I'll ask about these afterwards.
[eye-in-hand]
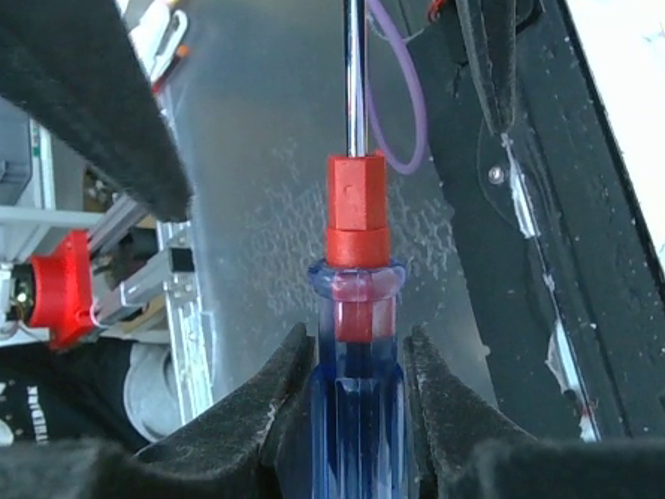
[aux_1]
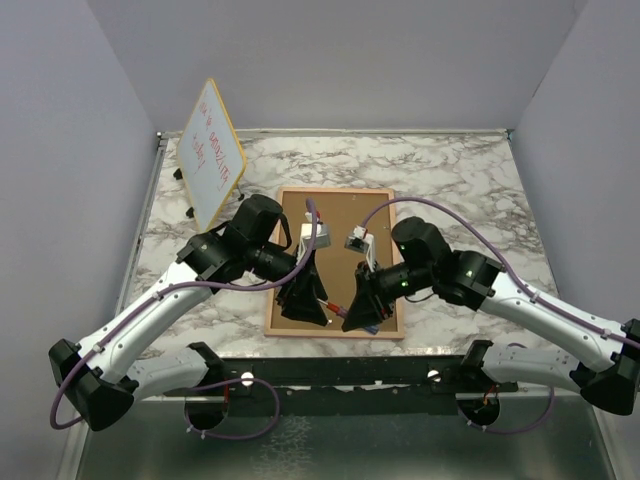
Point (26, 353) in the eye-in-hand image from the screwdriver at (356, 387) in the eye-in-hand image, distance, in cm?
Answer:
around 99.3 cm
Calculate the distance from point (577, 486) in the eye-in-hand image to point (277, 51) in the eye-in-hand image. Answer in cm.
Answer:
around 61.2 cm
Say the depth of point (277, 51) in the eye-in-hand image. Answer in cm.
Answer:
around 60.1 cm
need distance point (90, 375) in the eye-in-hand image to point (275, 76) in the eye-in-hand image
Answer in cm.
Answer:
around 58.3 cm
